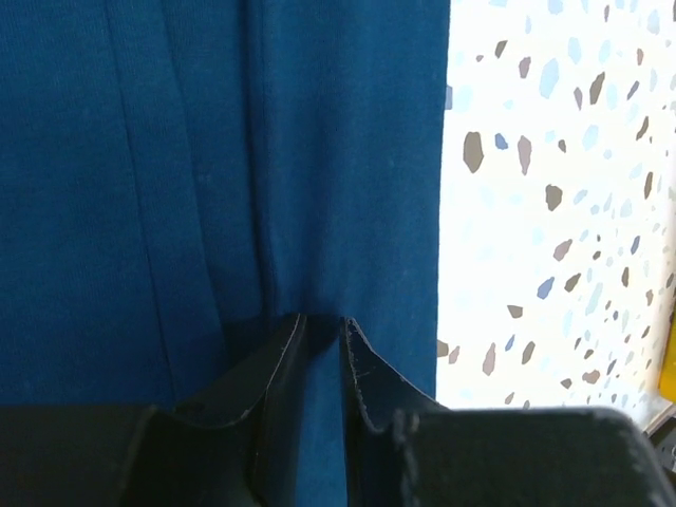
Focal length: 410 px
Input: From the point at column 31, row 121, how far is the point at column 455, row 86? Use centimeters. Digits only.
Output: 15.1
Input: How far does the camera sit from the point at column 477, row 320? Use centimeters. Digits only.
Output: 22.1
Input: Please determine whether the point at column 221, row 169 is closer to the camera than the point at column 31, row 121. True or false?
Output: false
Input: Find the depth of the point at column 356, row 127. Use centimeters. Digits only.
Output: 13.6
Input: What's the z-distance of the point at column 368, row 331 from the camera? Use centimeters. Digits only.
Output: 15.8
